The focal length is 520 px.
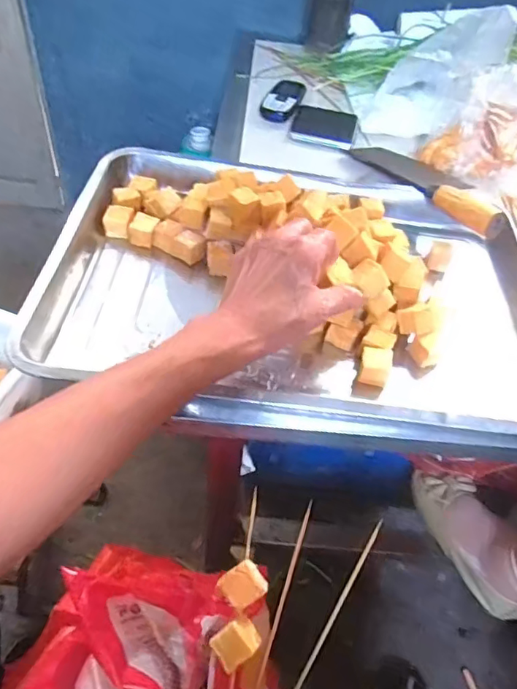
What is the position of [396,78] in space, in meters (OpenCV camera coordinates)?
(0.209, -0.405, 0.792)

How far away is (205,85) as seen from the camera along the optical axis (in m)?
1.136

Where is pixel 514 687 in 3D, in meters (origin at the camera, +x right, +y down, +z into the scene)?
(0.370, 0.496, 0.752)

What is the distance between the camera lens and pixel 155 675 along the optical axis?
0.487 metres

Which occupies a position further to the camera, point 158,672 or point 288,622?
point 288,622

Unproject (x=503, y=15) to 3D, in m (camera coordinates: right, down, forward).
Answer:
(0.316, -0.424, 0.671)

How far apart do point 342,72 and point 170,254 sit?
20.39 inches

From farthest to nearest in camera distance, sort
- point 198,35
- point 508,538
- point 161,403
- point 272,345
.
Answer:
1. point 198,35
2. point 508,538
3. point 272,345
4. point 161,403

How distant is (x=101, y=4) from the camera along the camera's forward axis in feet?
3.358

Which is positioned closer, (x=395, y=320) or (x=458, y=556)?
(x=395, y=320)

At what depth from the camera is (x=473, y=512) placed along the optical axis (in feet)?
2.384

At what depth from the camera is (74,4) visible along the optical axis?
1006mm

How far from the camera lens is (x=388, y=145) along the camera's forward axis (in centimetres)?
73.1

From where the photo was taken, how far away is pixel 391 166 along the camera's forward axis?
0.697 metres

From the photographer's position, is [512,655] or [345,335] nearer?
[345,335]

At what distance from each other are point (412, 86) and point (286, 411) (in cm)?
61.2

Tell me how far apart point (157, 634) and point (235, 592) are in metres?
0.188

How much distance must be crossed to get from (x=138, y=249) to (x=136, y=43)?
743 mm

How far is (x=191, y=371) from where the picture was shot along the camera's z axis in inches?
13.22

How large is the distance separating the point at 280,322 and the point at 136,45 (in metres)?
0.978

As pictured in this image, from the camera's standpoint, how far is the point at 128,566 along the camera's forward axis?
22.62 inches

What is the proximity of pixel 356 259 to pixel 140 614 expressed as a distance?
405 mm

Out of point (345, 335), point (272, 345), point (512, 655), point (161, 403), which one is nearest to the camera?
point (161, 403)
